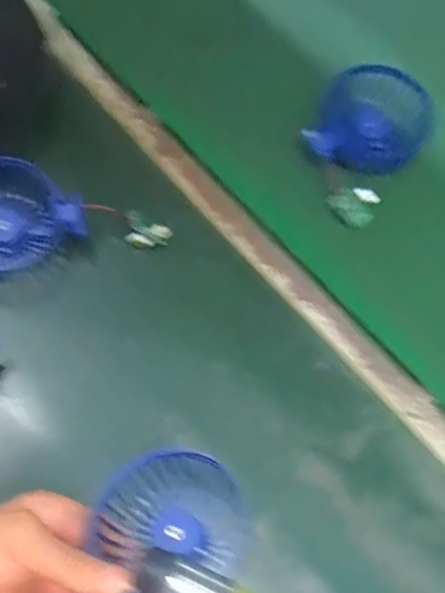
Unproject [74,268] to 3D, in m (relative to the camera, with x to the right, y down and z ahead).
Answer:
(-0.111, -0.019, 0.414)

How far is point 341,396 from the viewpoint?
1.329 feet

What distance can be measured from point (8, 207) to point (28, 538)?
0.259 metres

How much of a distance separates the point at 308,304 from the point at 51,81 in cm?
27.4

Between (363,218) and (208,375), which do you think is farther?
(363,218)

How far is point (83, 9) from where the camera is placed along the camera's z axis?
1.745ft

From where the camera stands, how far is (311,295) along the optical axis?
46.0 centimetres

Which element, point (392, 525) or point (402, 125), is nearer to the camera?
point (392, 525)

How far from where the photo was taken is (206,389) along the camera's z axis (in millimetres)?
403

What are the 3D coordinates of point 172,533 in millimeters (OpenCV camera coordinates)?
(-26, 131, 287)

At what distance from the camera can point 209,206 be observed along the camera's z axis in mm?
463

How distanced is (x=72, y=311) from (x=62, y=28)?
24.7 cm

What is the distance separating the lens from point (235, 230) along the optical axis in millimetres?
465

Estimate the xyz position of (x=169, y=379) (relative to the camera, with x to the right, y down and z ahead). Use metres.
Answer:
(-0.039, 0.062, 0.403)

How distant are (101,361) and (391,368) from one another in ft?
0.721

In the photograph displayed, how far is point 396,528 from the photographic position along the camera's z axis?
1.234 feet

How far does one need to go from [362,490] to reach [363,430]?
4.2cm

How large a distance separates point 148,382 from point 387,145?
0.277 metres

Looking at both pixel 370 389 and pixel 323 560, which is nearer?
pixel 323 560

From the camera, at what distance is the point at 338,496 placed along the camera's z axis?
0.376 m

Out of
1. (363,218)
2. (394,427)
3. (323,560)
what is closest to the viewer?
(323,560)

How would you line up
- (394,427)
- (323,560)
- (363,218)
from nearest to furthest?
(323,560) → (394,427) → (363,218)

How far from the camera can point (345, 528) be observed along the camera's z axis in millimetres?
368
